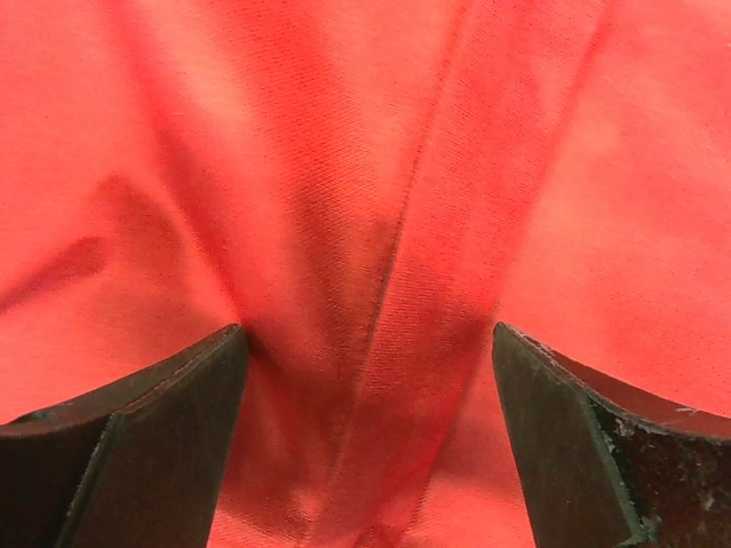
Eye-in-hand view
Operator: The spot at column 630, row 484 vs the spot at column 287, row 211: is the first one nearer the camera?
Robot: Yep
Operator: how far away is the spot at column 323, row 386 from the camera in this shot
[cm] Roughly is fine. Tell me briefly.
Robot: Maybe 15 cm.
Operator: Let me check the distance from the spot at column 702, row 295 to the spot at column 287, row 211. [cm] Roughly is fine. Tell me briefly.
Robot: The distance is about 14 cm.
